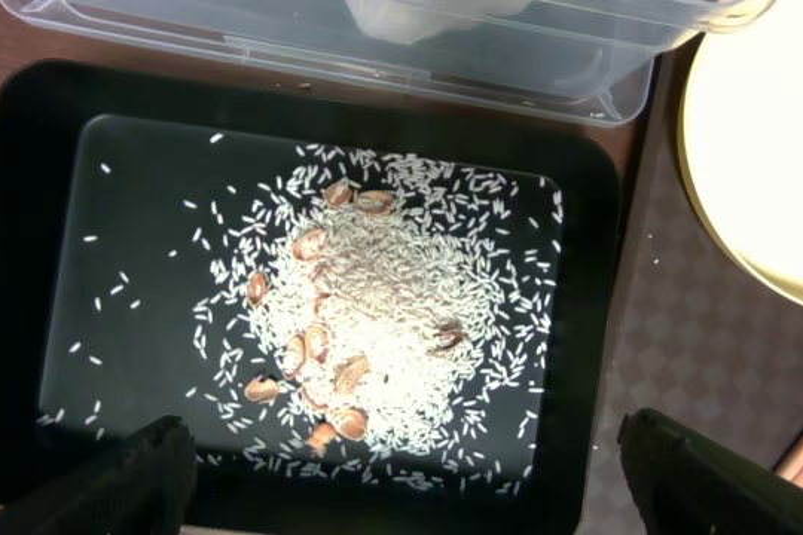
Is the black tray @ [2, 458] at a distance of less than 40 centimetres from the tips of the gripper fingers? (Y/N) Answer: Y.
